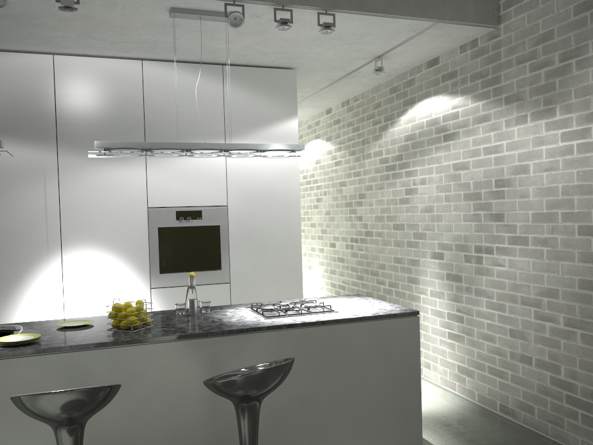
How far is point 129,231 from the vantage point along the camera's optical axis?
487 centimetres

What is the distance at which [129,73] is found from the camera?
4.87 metres

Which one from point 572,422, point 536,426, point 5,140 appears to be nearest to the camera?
point 572,422

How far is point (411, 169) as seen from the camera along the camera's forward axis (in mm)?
5579

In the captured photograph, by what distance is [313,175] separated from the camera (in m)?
8.08

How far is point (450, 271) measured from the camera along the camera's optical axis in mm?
5011

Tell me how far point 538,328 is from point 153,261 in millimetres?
3121

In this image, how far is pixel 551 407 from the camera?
3.93m

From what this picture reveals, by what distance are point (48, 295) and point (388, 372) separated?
285 centimetres

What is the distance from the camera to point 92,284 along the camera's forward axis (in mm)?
4776

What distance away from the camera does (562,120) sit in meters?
3.77

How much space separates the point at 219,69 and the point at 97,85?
105 centimetres

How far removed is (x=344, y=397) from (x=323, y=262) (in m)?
4.38

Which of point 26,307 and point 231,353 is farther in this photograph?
point 26,307

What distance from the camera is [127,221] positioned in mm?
4866

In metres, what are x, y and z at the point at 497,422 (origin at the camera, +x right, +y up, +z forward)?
(1.53, -1.52, 4.30)

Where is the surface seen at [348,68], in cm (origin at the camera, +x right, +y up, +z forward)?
(50, 147, 546)

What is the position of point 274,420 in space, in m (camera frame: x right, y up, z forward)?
(-0.13, -1.16, 3.32)

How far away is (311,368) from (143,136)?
8.60 feet

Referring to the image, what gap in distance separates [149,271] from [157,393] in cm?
197

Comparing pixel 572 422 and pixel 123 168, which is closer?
pixel 572 422

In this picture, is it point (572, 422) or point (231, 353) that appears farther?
point (572, 422)

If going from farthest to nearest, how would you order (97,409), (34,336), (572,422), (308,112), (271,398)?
(308,112)
(572,422)
(271,398)
(34,336)
(97,409)
